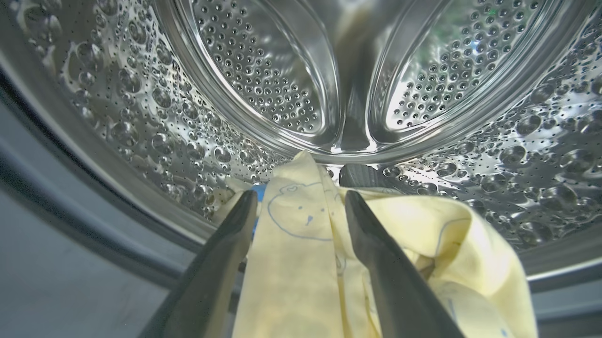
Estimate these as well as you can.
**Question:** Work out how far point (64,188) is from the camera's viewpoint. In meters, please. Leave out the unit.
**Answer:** 0.084

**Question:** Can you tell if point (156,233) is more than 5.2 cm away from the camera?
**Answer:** Yep

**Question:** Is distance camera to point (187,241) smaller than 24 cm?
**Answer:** Yep

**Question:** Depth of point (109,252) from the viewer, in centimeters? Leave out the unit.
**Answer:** 9.7

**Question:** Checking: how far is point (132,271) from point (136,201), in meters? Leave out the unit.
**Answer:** 0.032

